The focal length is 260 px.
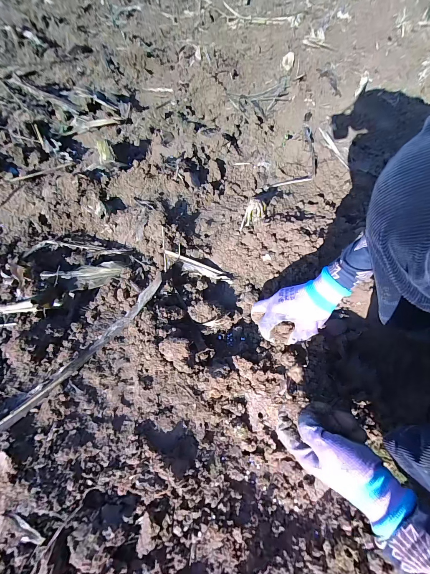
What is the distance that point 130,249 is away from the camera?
0.577m

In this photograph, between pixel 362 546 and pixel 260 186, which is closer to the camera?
pixel 362 546

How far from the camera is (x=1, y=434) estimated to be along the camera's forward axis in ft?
1.166

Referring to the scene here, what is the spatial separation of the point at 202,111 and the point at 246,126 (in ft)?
0.765

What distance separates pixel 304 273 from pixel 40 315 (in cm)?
48.8

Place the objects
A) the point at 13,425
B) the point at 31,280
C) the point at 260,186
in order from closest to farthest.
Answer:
the point at 13,425 < the point at 31,280 < the point at 260,186

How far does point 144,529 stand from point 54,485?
12.4 cm

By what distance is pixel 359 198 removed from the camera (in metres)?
0.705

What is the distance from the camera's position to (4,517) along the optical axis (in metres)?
0.313

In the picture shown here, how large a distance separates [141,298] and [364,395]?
1.306 ft

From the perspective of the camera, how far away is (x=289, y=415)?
0.344m

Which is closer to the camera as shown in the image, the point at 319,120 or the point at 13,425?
the point at 13,425

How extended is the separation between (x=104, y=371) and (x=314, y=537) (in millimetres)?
366

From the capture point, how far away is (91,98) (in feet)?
2.862

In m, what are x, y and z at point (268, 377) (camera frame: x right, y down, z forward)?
(0.086, 0.145, 0.425)

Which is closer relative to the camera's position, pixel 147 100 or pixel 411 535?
pixel 411 535

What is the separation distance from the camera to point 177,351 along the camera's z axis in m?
0.411

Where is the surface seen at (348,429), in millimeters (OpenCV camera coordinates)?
(158, 168, 312)

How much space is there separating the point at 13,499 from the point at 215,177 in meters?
0.721

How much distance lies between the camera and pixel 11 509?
1.031 ft

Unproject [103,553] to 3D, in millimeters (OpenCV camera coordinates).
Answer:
(-129, 308, 305)

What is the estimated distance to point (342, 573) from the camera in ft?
1.020

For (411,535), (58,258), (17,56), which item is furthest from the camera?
(17,56)
